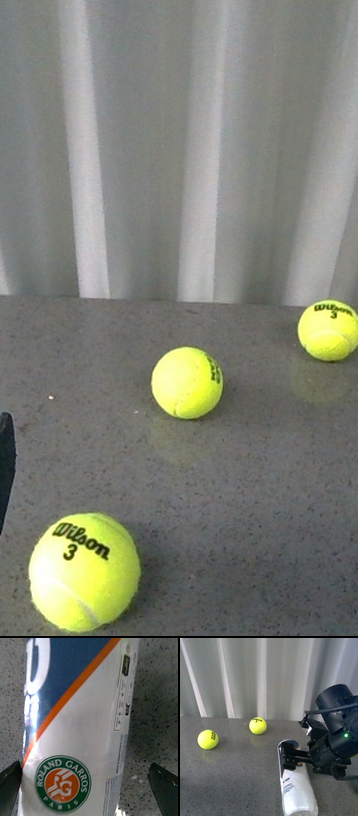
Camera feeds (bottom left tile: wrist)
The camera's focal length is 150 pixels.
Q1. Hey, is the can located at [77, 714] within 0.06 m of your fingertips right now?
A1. Yes

